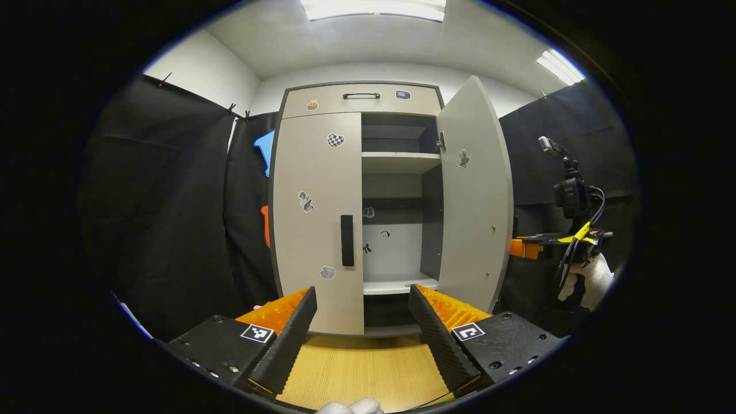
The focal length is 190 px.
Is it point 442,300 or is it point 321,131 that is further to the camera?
point 321,131

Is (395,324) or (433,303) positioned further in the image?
(395,324)

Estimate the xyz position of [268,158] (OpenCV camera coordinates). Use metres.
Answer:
(-0.556, -0.339, 0.916)

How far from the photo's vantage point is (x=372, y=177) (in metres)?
0.72

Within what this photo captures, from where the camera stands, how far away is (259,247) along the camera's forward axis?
0.89m

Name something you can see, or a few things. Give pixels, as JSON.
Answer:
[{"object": "light wooden floor", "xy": [359, 368]}]

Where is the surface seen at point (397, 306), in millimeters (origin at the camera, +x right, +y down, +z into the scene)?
(132, 444, 644)

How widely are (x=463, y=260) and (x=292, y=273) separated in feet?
1.45

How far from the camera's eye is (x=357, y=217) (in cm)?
46.0

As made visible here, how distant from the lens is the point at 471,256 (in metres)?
0.31

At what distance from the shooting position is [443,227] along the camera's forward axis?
0.51 meters

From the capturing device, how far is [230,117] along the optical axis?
0.75 metres

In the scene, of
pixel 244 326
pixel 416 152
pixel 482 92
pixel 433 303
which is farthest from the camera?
pixel 416 152

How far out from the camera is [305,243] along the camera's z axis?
18.10 inches

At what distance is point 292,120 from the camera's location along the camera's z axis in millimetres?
455

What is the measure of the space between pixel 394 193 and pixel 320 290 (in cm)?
48.6

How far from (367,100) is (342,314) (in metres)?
0.73

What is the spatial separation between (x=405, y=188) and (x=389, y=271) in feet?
1.29
